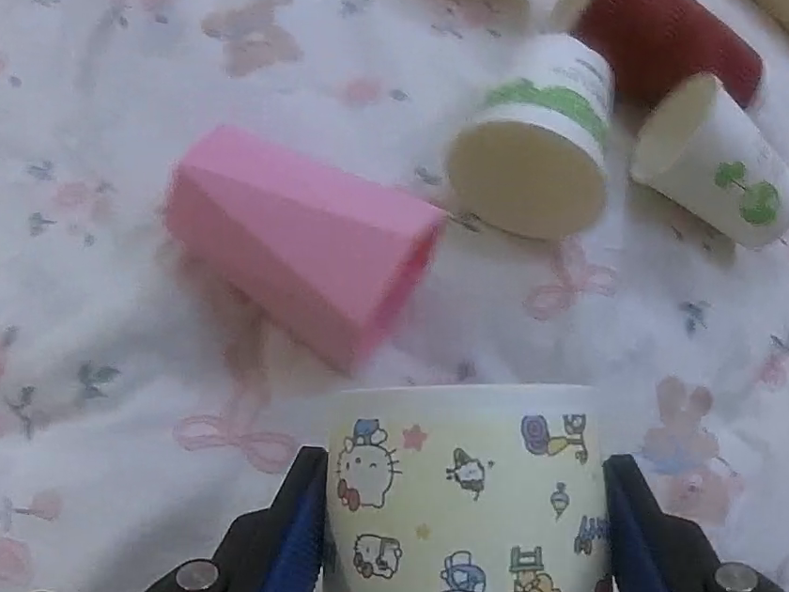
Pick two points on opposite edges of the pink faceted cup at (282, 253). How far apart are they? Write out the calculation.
True size: about 5.7 cm
Edge pixels: (255, 304), (329, 166)
Size in the image = sqrt((329 - 255)^2 + (304 - 166)^2) = 157 px
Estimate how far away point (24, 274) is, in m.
0.198
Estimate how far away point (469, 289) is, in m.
0.256
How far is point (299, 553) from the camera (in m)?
0.087
